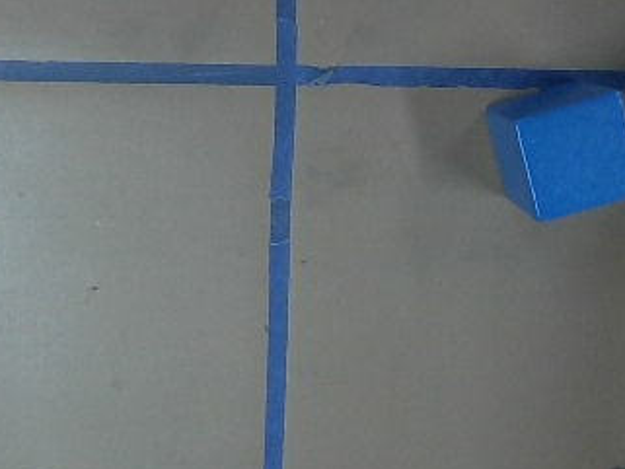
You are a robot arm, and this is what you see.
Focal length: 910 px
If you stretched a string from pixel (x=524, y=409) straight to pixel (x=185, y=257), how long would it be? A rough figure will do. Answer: 19 cm.
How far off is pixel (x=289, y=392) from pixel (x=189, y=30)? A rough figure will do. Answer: 19 cm.
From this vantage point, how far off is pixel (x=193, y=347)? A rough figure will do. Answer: 47 cm.
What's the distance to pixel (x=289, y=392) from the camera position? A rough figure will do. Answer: 48 cm.
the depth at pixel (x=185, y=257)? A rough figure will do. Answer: 46 cm.
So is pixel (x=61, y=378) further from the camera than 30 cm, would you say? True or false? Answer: True.
